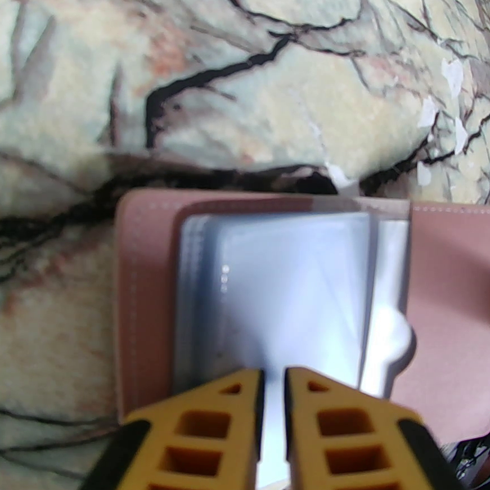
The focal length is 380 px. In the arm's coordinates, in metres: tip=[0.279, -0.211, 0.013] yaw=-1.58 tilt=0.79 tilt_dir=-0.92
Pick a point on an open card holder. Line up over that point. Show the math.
Open card holder: at (454, 283)
Going straight down, the gripper lands at: (236, 357)
Offset right in the picture ≈ 0.070 m
Offset up in the picture ≈ 0.015 m
Picture right, in the arm's axes = (cos(yaw), sin(yaw)) = (cos(-1.58), sin(-1.58)) = (-0.009, -1.000)
Picture up, in the arm's axes = (-sin(yaw), cos(yaw)) = (1.000, -0.009)
Move = offset right · picture right + offset up · picture up = 0.070 · (-0.009, -1.000) + 0.015 · (1.000, -0.009) = (0.014, -0.070) m
Goal = tip + move = (0.279, -0.211) + (0.014, -0.070) = (0.293, -0.281) m
Length of the move = √(0.014² + (-0.070)²) = 0.071 m
Lined up already (within 0.02 m)? 0.071 ≥ 0.02, so no
